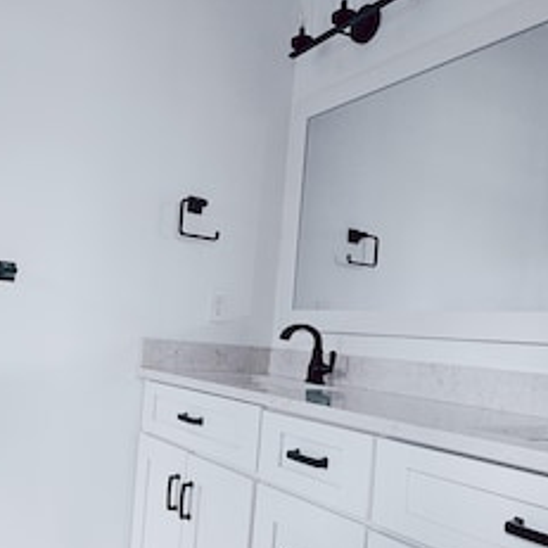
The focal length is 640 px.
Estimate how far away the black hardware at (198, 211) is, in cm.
225.4
